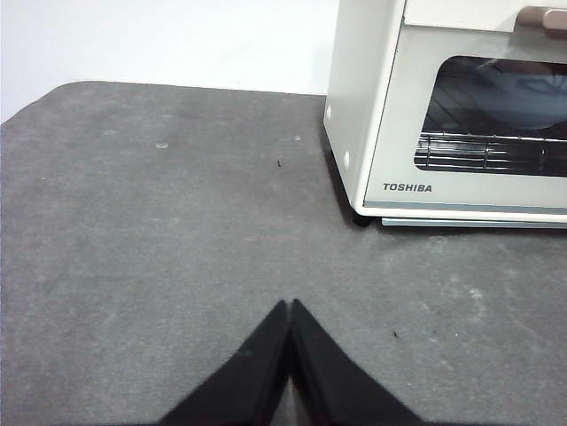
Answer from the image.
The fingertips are 121 mm off the countertop.
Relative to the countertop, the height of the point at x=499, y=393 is 0 mm.
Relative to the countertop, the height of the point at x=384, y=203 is 38 mm.
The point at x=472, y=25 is 180 mm above the countertop.
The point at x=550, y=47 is 170 mm above the countertop.
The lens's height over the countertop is 214 mm.
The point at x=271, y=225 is 0 mm above the countertop.
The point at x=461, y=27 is 178 mm above the countertop.
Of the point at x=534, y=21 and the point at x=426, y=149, the point at x=426, y=149 is lower.
